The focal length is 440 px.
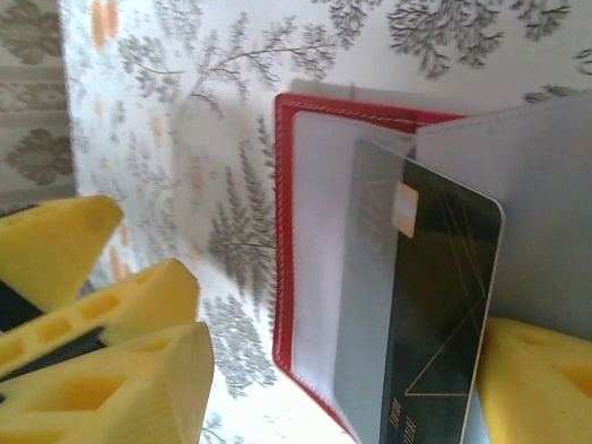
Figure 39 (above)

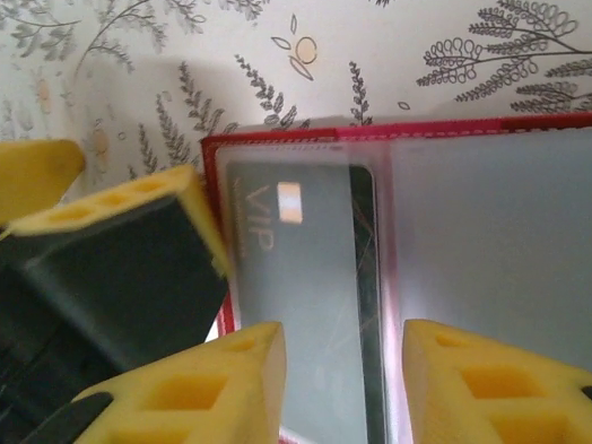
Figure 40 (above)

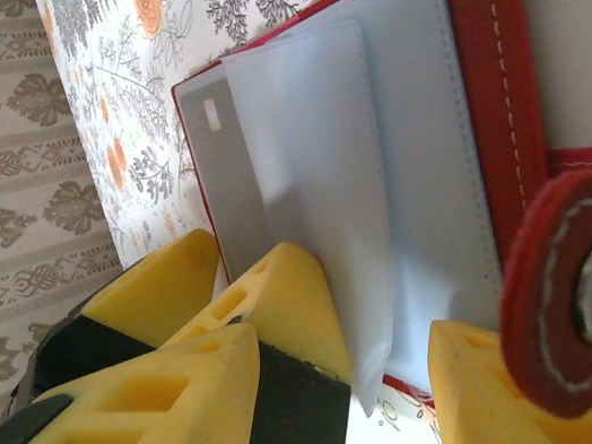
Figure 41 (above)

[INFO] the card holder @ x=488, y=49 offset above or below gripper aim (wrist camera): up by 5.9 centimetres
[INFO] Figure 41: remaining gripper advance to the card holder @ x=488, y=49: 0.6 centimetres
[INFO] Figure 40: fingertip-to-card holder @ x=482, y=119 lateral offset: right by 3.0 centimetres
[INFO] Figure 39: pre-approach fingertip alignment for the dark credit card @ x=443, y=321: right by 2.2 centimetres, up by 0.2 centimetres
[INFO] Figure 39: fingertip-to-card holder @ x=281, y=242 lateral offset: left by 2.2 centimetres
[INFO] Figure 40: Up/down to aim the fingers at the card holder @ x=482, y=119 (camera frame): up
